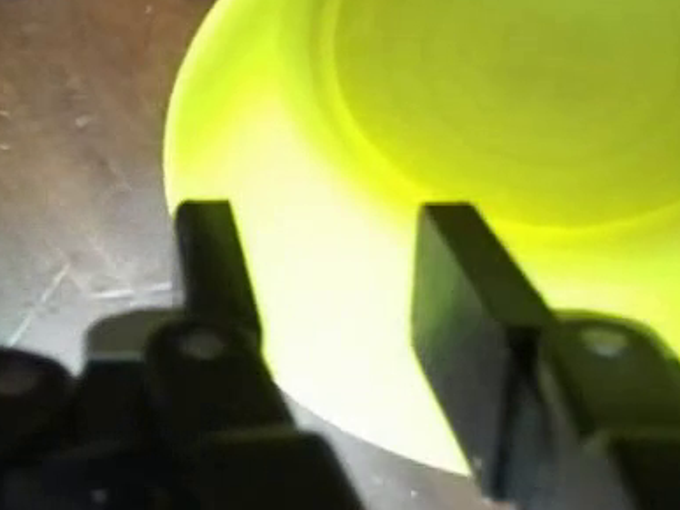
[INFO] the spot at (118, 373) distance to camera: 0.129 metres
[INFO] excess range of the spot at (225, 185) relative to the spot at (519, 317): 0.079 metres
[INFO] distance camera to the spot at (334, 271): 0.242 metres
[INFO] est. distance the spot at (519, 317) to the spot at (118, 373): 0.043 metres
[INFO] farther target (the spot at (290, 157), the spot at (271, 484)): the spot at (290, 157)
